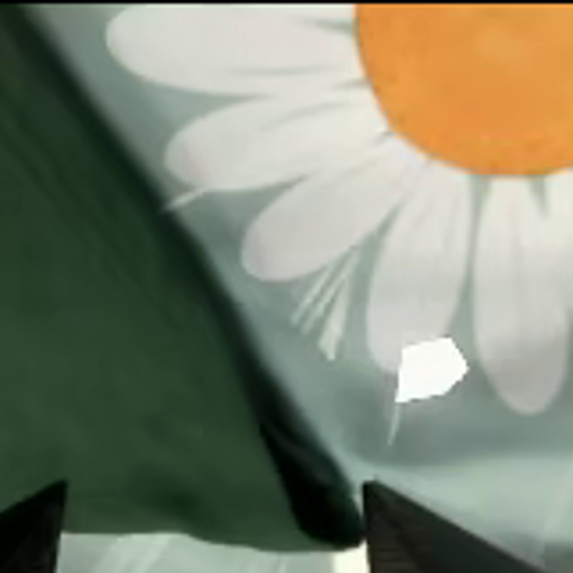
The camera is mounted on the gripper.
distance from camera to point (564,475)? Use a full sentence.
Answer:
The range from the camera to point (564,475) is 14.6 centimetres.
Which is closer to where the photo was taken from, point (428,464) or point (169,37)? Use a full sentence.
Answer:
When point (428,464) and point (169,37) are compared by distance to the camera, the closer is point (169,37).
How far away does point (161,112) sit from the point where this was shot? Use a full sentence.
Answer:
Point (161,112) is at a depth of 13.7 centimetres.
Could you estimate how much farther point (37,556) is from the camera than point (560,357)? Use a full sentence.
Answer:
The distance from the camera to point (37,556) exceeds that to point (560,357) by 3.1 centimetres.
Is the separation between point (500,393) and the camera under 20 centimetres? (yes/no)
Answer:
yes
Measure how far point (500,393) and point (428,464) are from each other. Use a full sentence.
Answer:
The Euclidean distance from point (500,393) to point (428,464) measures 2.9 centimetres.
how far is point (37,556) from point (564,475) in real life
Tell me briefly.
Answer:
Straight-line distance, point (564,475) to point (37,556): 10.4 centimetres.
